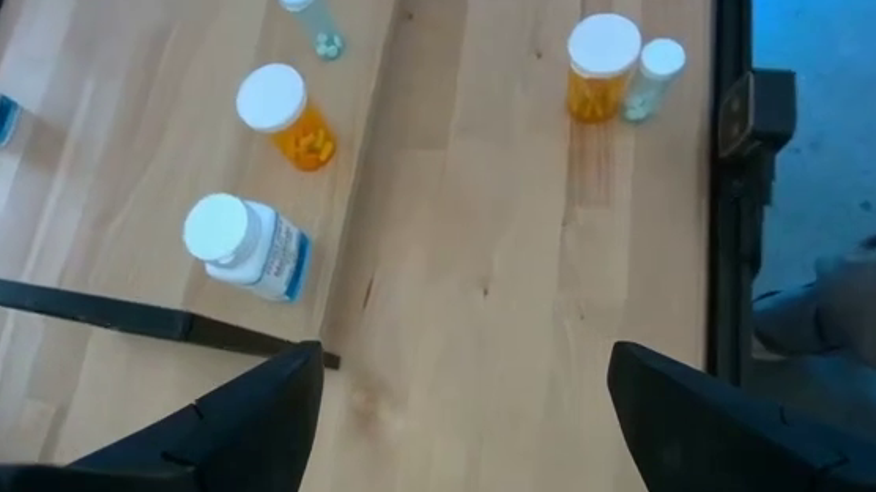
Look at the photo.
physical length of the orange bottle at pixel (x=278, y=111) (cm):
7.5
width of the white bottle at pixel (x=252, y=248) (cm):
4.9
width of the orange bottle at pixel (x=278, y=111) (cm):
3.5
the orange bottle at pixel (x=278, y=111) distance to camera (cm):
31.1
